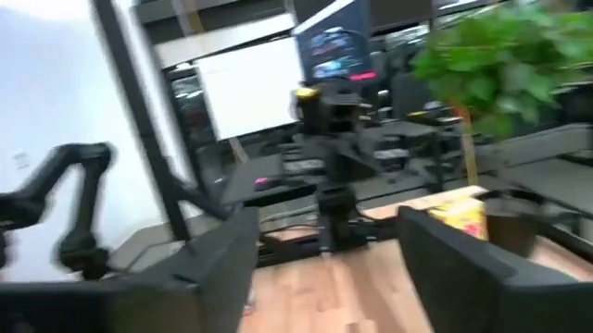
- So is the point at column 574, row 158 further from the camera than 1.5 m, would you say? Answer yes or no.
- yes
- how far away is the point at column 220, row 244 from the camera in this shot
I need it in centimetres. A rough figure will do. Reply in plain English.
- In camera coordinates, the point at column 220, row 244 has a depth of 7 cm.
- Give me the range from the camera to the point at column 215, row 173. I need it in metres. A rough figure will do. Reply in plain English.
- From where the picture was taken, the point at column 215, row 173 is about 3.79 m away.
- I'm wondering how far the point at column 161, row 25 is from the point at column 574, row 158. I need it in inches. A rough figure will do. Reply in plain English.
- The distance separating the point at column 574, row 158 and the point at column 161, row 25 is roughly 178 in.
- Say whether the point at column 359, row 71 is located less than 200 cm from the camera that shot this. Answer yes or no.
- yes
